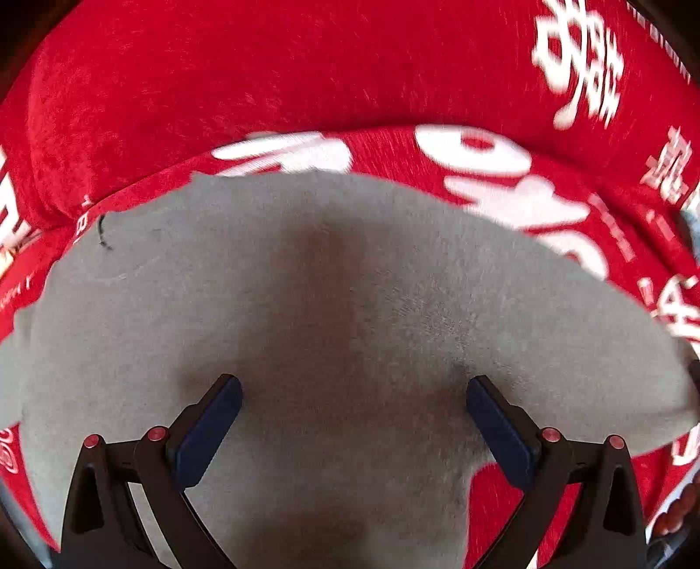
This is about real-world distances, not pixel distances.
For the log: distance between the point at x=460, y=448 and the point at x=492, y=481?
2.8 centimetres
Which of these is closer to the viewer: the point at x=394, y=294 or the point at x=563, y=241?
Options: the point at x=563, y=241 | the point at x=394, y=294
the point at x=394, y=294
Please report the distance between the lens and the point at x=372, y=219.
Options: 20.7 centimetres | 14.7 centimetres | 10.5 centimetres | 29.2 centimetres
14.7 centimetres
Report the depth value at the point at x=492, y=481.
Options: 4.7 centimetres | 6.7 centimetres | 9.5 centimetres
9.5 centimetres
Where along the depth axis is the point at x=152, y=387, counting from the camera?
Options: 5.8 centimetres | 11.0 centimetres | 20.8 centimetres
11.0 centimetres
Camera distance of the point at x=571, y=335?
Options: 2.7 centimetres | 25.5 centimetres | 12.1 centimetres | 5.7 centimetres
12.1 centimetres
Estimate the true distance between the point at x=563, y=241 and the point at x=571, y=335.
Options: 3.9 centimetres | 8.5 centimetres | 1.8 centimetres
8.5 centimetres
How far into the scene is the point at x=460, y=448, counting from the camera?
Options: 16.7 centimetres | 44.5 centimetres | 10.3 centimetres | 27.3 centimetres
10.3 centimetres
